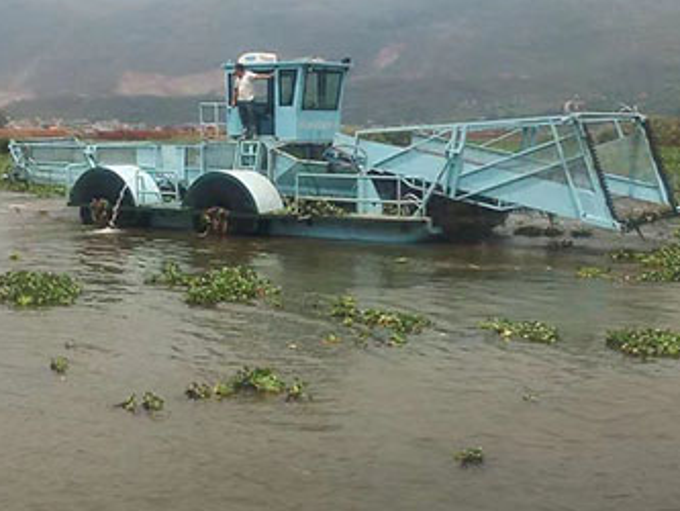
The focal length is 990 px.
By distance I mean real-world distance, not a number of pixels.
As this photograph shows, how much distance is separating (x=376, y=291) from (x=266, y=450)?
745 centimetres

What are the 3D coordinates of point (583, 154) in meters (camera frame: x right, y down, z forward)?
(4.49, -1.87, 18.08)

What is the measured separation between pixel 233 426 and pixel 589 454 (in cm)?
316

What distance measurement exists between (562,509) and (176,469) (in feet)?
10.0

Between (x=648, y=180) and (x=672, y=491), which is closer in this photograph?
(x=672, y=491)

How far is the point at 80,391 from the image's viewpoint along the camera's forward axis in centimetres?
1023

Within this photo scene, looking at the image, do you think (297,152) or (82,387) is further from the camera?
(297,152)

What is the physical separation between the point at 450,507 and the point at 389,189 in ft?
47.8

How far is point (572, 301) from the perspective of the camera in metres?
14.7

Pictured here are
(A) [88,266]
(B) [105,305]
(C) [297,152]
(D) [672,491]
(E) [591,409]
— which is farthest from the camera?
(C) [297,152]

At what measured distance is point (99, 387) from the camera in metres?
10.4

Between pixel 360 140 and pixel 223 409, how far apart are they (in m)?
13.0

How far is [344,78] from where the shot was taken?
22574 mm

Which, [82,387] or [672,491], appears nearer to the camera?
[672,491]

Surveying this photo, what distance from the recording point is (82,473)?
7.97m

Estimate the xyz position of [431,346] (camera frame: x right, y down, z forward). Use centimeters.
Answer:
(112, 110, 1200)

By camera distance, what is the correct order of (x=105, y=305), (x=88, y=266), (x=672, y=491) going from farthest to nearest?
(x=88, y=266) > (x=105, y=305) > (x=672, y=491)

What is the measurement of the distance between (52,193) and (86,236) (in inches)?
592

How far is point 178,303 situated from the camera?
1475cm

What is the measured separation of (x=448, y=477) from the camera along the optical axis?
7828mm

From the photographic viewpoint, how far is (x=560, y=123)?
18.1 m

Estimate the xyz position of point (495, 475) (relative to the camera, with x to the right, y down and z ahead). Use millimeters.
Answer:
(1228, 1734, 7836)

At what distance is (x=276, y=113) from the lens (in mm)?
22412
